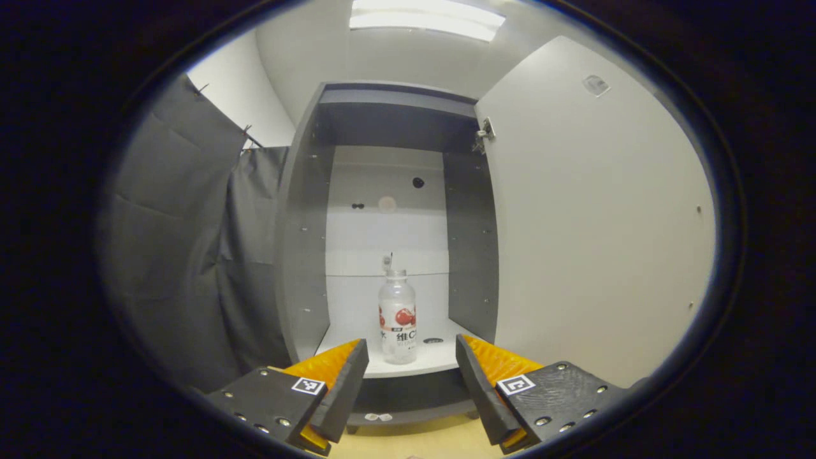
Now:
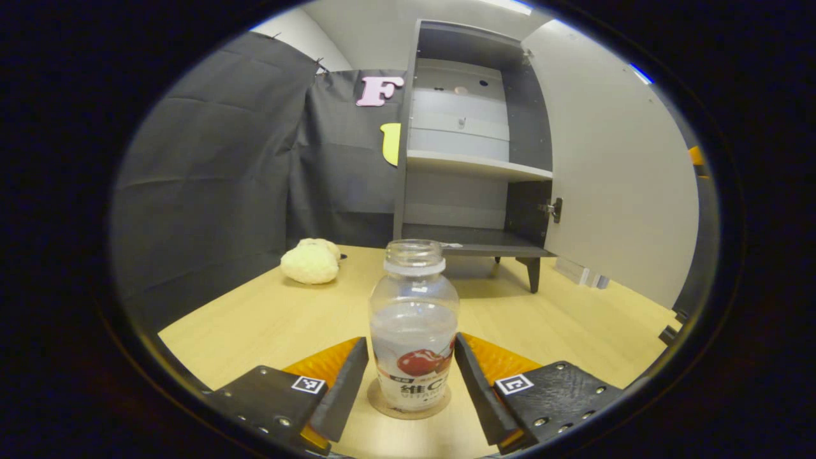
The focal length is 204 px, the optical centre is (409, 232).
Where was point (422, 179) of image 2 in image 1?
hidden
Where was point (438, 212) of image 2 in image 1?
hidden
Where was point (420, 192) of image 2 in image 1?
hidden
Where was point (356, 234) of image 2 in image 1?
hidden
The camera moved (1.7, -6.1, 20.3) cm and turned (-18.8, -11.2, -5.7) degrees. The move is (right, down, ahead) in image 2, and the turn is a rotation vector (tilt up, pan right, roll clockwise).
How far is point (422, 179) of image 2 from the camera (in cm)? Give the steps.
Same point in image 1: hidden, so can't triangulate
Depth by eye ≈ 60.8 cm
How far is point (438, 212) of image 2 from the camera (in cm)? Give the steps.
Same point in image 1: hidden, so can't triangulate
Depth by eye ≈ 64.4 cm
